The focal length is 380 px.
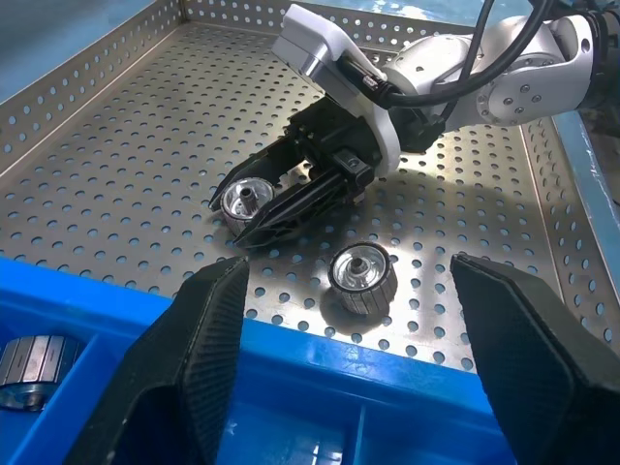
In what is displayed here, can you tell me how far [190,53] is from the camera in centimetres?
42.4

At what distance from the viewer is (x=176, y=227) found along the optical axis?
253mm

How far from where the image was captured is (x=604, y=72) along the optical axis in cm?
21.9

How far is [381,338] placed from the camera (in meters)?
0.203

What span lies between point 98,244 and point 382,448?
204mm

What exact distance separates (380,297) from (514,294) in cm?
13.2

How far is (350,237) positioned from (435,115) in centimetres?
9.6

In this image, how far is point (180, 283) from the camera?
22.4 cm

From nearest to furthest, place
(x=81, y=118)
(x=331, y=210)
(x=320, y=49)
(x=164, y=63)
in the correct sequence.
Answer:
(x=320, y=49)
(x=331, y=210)
(x=81, y=118)
(x=164, y=63)

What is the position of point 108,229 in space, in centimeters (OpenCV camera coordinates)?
(-13.3, -0.5, 25.1)

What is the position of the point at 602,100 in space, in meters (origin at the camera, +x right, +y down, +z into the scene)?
(0.182, -0.085, 0.232)

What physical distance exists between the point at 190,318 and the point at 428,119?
0.218 meters

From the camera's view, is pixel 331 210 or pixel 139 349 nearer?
pixel 139 349

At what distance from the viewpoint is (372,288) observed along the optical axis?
7.83 inches

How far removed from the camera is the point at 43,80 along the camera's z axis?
0.993ft

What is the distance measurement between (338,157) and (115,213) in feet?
0.516

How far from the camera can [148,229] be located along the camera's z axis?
0.827 feet

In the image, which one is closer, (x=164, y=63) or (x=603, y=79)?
(x=603, y=79)

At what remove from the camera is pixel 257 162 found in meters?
0.257

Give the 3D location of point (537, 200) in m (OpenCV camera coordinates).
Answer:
(0.168, -0.027, 0.277)

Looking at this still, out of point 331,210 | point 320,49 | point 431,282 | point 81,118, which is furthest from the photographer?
point 81,118

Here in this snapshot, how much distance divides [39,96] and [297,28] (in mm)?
237

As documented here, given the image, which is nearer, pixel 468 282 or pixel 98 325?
pixel 468 282
